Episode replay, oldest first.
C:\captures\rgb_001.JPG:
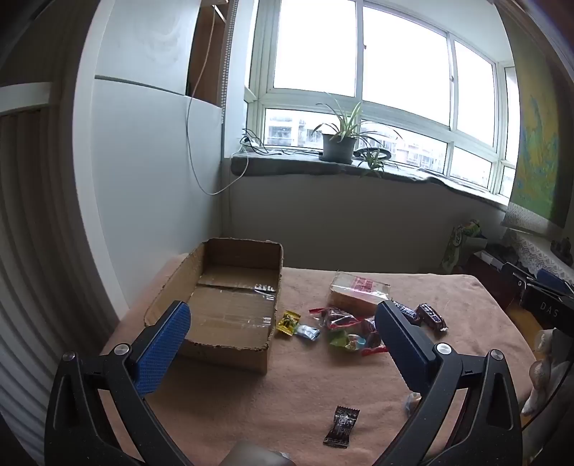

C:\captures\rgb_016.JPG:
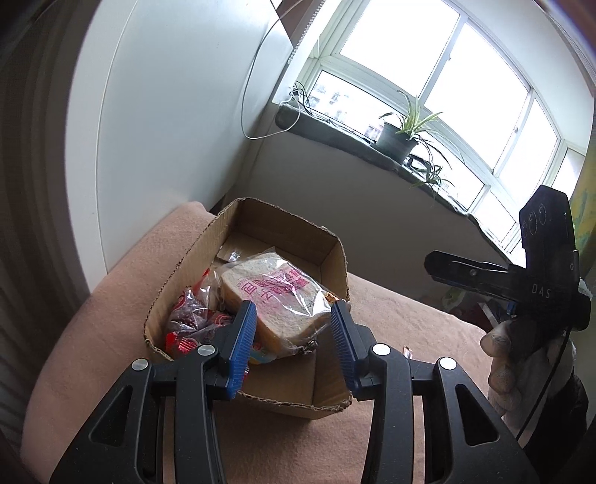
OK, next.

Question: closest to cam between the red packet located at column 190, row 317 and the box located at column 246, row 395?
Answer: the box

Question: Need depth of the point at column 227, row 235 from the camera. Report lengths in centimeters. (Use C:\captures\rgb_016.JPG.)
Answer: 32.9 cm

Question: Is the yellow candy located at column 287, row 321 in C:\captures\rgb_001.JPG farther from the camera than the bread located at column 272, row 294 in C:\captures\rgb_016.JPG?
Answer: yes

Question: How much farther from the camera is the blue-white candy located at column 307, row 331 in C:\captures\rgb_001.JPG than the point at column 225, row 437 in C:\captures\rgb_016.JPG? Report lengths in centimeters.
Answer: 18.1 cm

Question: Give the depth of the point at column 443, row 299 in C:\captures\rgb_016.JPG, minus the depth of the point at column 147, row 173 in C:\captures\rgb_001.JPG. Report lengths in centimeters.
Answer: 62.4 cm

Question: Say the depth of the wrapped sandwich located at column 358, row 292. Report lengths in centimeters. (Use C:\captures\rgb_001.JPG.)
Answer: 35.2 cm

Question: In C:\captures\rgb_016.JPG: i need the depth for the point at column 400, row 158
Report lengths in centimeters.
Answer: 73.4 cm

